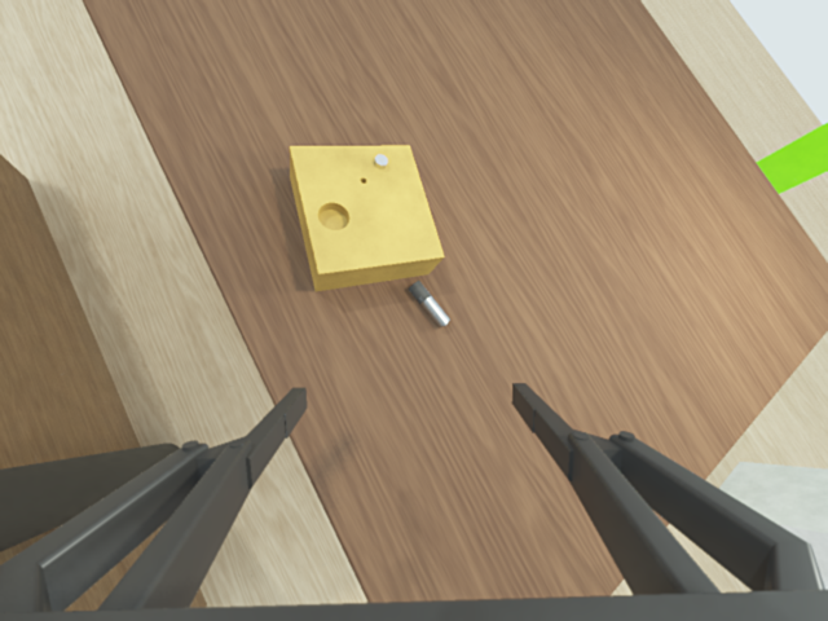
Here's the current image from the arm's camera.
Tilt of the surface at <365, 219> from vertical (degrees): 90 deg
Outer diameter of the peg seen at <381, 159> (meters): 0.012m
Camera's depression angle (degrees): 65 deg
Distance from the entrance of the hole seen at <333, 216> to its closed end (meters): 0.011m
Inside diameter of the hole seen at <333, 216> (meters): 0.027m
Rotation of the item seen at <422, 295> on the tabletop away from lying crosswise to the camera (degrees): 49 deg
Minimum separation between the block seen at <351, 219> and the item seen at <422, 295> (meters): 0.008m
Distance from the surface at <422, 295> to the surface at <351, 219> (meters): 0.097m
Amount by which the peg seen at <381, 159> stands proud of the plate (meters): 0.006m
